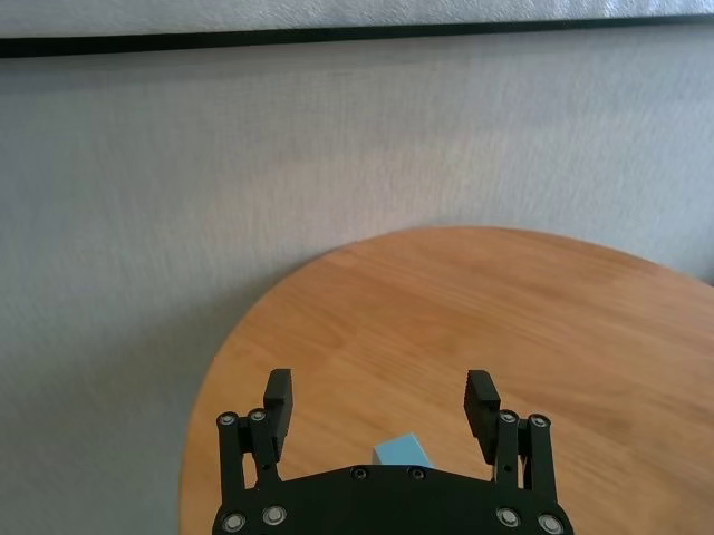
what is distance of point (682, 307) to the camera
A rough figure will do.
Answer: 47 centimeters
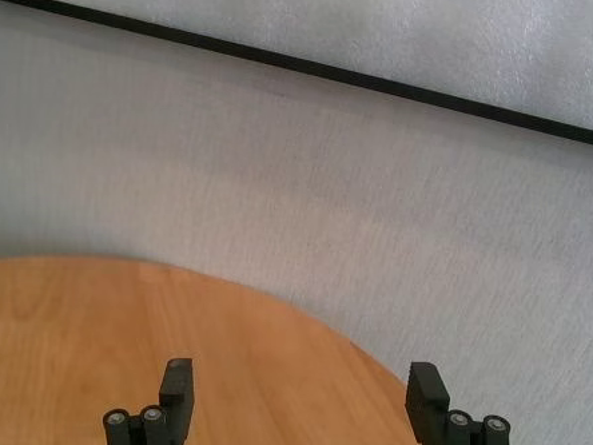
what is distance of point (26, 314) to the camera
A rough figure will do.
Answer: 45 centimeters
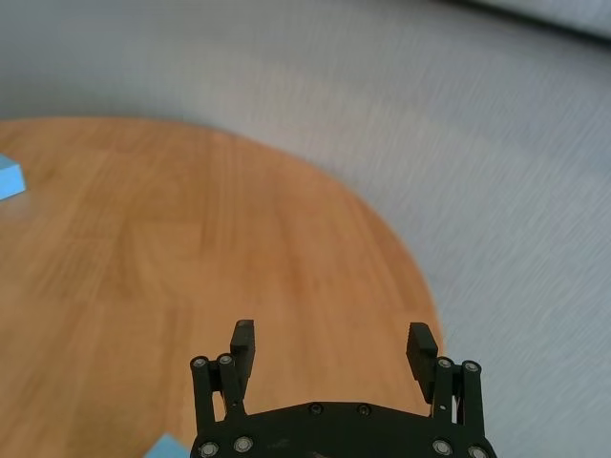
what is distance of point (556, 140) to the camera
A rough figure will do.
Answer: 45 centimeters
